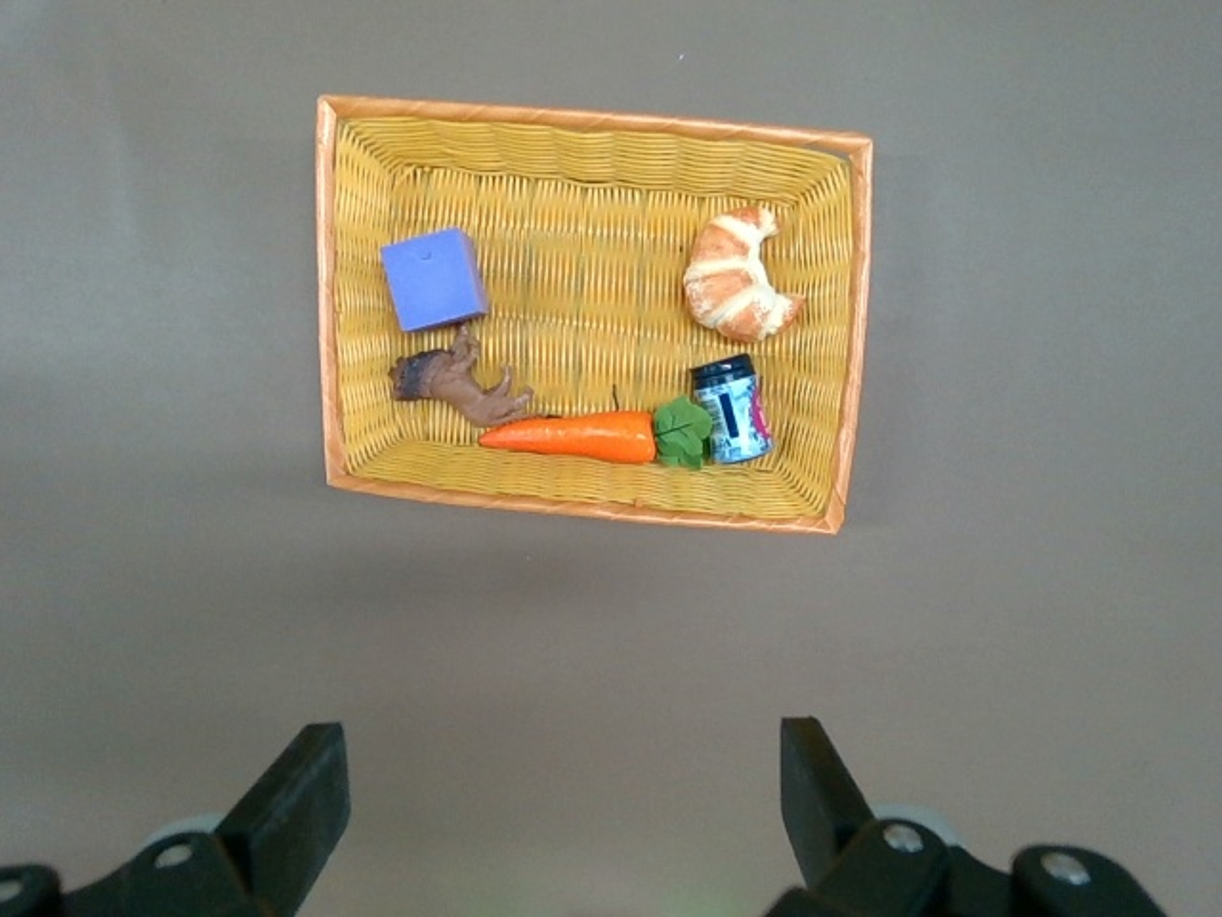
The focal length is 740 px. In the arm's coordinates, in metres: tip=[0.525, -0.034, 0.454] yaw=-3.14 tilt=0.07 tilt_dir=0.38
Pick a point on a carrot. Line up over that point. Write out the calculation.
Carrot: pixel (613, 434)
Going straight down, the gripper lands at: (633, 459)
Gap right in the picture: about -0.015 m
Gap up in the picture: about 0.020 m
Picture right, in the arm's axes = (cos(yaw), sin(yaw)) = (cos(-3.14), sin(-3.14)) = (-1.000, -0.002)
Picture up, in the arm's axes = (-sin(yaw), cos(yaw)) = (0.002, -1.000)
Move = gap right * picture right + gap up * picture up = -0.015 * (-1.000, -0.002) + 0.020 * (0.002, -1.000) = (0.015, -0.020) m
Goal = tip + move = (0.525, -0.034) + (0.015, -0.020) = (0.540, -0.054) m
Length of the move = sqrt(0.015^2 + (-0.020)^2) = 0.025 m
Already lined up (within 0.02 m)? 0.025 >= 0.02, so no
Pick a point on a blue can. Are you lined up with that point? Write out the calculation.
Blue can: pixel (728, 386)
Going straight down, the gripper lands at: (633, 459)
Gap right in the picture: about 0.073 m
Gap up in the picture: about 0.058 m
Picture right, in the arm's axes = (cos(yaw), sin(yaw)) = (cos(-3.14), sin(-3.14)) = (-1.000, -0.002)
Picture up, in the arm's axes = (-sin(yaw), cos(yaw)) = (0.002, -1.000)
Move = gap right * picture right + gap up * picture up = 0.073 * (-1.000, -0.002) + 0.058 * (0.002, -1.000) = (-0.073, -0.058) m
Goal = tip + move = (0.525, -0.034) + (-0.073, -0.058) = (0.452, -0.092) m
Length of the move = sqrt((-0.073)^2 + (-0.058)^2) = 0.093 m
Lined up (within 0.02 m)? 0.093 >= 0.02, so no
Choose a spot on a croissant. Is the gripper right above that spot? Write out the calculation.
Croissant: pixel (732, 297)
Going straight down, the gripper lands at: (633, 459)
Gap right in the picture: about 0.075 m
Gap up in the picture: about 0.125 m
Picture right, in the arm's axes = (cos(yaw), sin(yaw)) = (cos(-3.14), sin(-3.14)) = (-1.000, -0.002)
Picture up, in the arm's axes = (-sin(yaw), cos(yaw)) = (0.002, -1.000)
Move = gap right * picture right + gap up * picture up = 0.075 * (-1.000, -0.002) + 0.125 * (0.002, -1.000) = (-0.075, -0.125) m
Goal = tip + move = (0.525, -0.034) + (-0.075, -0.125) = (0.450, -0.159) m
Length of the move = sqrt((-0.075)^2 + (-0.125)^2) = 0.146 m
Lined up (within 0.02 m)? 0.146 >= 0.02, so no
